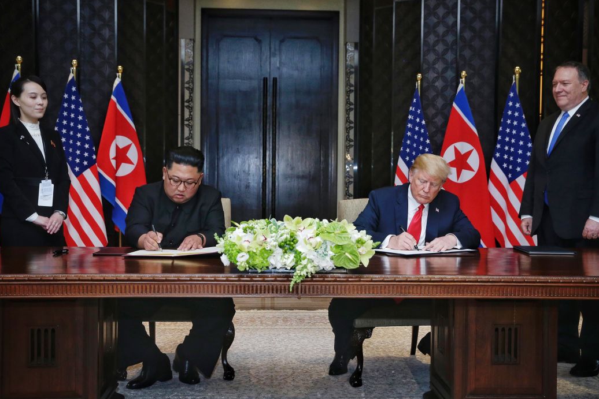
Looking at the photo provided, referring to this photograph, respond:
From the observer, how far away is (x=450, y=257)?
2255 millimetres

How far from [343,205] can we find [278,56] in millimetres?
3332

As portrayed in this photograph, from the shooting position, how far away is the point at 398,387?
2609mm

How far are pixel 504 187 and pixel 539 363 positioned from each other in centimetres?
263

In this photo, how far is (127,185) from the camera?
457cm

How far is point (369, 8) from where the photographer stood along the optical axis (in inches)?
217

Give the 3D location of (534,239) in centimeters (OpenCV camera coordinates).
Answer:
(188, 32, 453)

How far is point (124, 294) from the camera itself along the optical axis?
1.75m

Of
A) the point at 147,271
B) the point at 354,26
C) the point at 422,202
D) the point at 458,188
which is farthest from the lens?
the point at 354,26

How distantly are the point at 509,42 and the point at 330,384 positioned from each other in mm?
3484

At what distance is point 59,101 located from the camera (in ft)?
15.2

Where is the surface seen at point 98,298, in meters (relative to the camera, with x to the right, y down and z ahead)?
(-0.72, 0.36, 2.02)

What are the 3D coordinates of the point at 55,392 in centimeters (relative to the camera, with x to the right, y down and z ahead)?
(-86, 69, 200)

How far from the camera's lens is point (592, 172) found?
9.90ft

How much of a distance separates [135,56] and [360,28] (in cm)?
230

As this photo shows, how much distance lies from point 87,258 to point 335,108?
4.48m

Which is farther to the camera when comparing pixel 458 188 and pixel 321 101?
pixel 321 101

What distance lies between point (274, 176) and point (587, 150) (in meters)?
3.79

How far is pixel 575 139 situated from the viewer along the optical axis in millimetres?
3019

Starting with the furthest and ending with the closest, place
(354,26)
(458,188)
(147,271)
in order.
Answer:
(354,26)
(458,188)
(147,271)

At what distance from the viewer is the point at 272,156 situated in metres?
6.32

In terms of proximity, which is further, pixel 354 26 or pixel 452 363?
pixel 354 26
